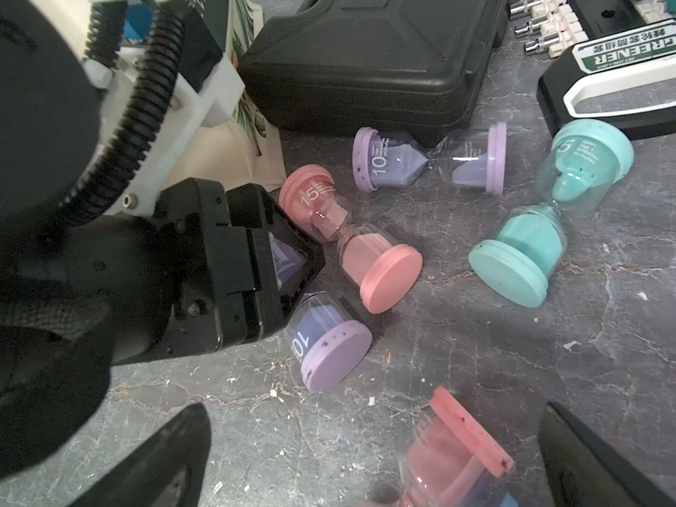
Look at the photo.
<question>Right or left: which way to slide the gripper toward the pink hourglass seen at (355, 244)?</question>
<answer>Left.</answer>
<question>For alignment with the teal hourglass seen at (548, 213), what lateral step should the arm take?</question>
<answer>Right by 0.093 m.</answer>
<question>By how much should the gripper move forward to bring its tips level with the teal hourglass seen at (548, 213)?</question>
<answer>0.109 m.</answer>
<question>The pink hourglass seen at (355, 244): how far in front of the fingers, along the direction the hand points?</question>
<answer>0.128 m.</answer>
